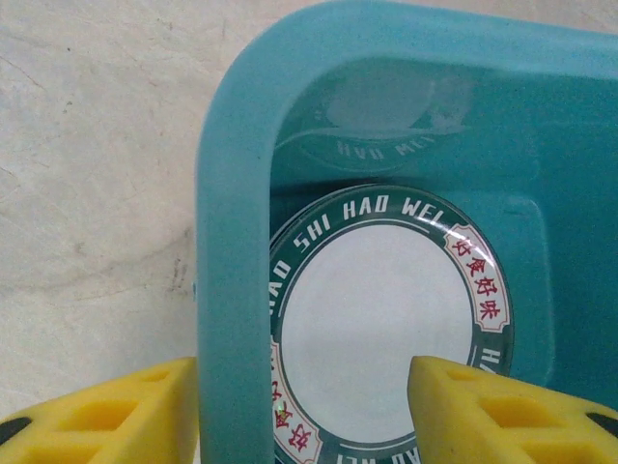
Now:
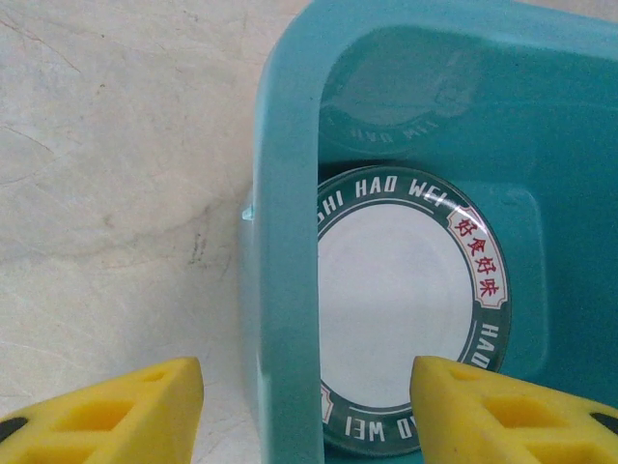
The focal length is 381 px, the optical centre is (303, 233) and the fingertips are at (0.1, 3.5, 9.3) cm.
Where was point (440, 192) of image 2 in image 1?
[436, 210]
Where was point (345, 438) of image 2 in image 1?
out of view
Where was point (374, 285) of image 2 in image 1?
[365, 312]
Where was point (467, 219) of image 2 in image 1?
[466, 238]
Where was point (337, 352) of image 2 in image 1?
[326, 385]
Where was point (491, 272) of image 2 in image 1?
[491, 293]
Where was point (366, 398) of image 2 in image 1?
[358, 434]
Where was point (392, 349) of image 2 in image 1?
[385, 379]
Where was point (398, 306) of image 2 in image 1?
[391, 333]
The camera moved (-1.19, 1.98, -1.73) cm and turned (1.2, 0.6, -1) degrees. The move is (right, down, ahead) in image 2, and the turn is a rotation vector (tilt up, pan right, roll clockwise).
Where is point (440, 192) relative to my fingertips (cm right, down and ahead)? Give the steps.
Match in image 1: (436, 210)
Lens distortion: small
Corrected for the turn = (436, 210) rotated by (-1.2, -0.6, 1) degrees = (432, 220)
Disparity in y = 220 - 192 = 28 px
Pixels from centre = 220 - 233 = -13 px
Depth = (focal length * move down - pixels from centre * move ahead) / disparity = (381 * 1.98 - (-13) * (-1.73)) / 28 = (754.38 - 22.49) / 28 = 731.89 / 28 = 26.1 cm
Right of the camera = (x - centre x) * depth / focal length = (440 - 303) * 26.1 / 381 = 9.4 cm
Down from the camera = (y - centre y) * depth / focal length = (192 - 233) * 26.1 / 381 = -2.8 cm
From the fingertips = (right, down, depth) - fingertips = (9.4, -2.8, 26.1) - (0.1, 3.5, 9.3) = (9.3, -6.3, 16.8) cm
Is that point where the fingertips would close? no
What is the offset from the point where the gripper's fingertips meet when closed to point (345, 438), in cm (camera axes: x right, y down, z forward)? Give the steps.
Match in image 1: out of view, so can't triangulate
Depth: about 22.9 cm
Right of the camera: about 2.5 cm
Down from the camera: about 12.5 cm
From the fingertips = (right, down, depth) - fingertips = (2.5, 12.5, 22.9) - (0.1, 3.5, 9.3) = (2.4, 9.0, 13.6) cm
Is that point where the fingertips would close? no
